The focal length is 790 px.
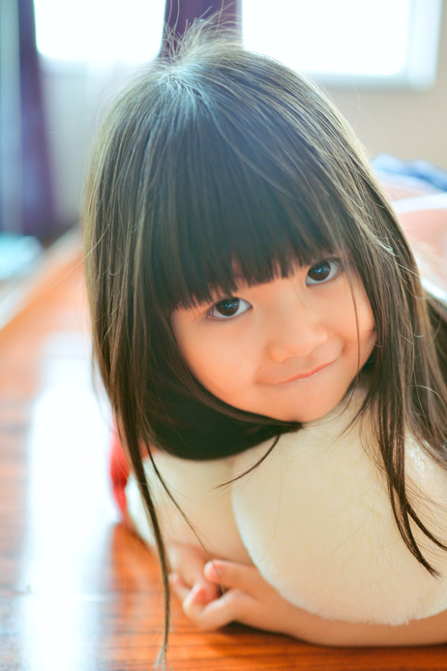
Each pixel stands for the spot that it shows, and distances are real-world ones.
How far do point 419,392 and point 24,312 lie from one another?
1.07m

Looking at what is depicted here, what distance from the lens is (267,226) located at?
0.45 metres

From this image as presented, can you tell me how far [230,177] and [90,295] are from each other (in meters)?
0.15

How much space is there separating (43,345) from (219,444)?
2.64 feet

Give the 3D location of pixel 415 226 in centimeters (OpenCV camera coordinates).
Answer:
(20, -11, 81)

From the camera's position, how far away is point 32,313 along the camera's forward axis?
1.53 meters

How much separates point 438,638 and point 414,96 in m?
2.05

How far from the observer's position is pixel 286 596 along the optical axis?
21.9 inches

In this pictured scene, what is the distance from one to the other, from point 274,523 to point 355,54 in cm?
194

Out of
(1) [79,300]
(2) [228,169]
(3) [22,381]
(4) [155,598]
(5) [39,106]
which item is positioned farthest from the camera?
(5) [39,106]

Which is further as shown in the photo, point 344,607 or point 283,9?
point 283,9

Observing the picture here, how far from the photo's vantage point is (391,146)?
236cm

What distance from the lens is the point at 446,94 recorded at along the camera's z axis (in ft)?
7.78

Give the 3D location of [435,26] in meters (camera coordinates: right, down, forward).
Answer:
(0.61, -0.88, 2.28)

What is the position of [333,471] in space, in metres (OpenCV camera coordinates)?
(0.07, 0.09, 0.53)

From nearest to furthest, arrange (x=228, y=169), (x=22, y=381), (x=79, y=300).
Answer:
1. (x=228, y=169)
2. (x=22, y=381)
3. (x=79, y=300)

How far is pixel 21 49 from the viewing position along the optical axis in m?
1.60

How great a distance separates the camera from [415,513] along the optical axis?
51 centimetres

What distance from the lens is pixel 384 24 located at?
2031 mm

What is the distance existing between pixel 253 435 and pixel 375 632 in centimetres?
17

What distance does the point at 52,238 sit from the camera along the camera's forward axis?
2293mm

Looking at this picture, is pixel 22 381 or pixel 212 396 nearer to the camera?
pixel 212 396

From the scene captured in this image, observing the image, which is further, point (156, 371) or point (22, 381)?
point (22, 381)
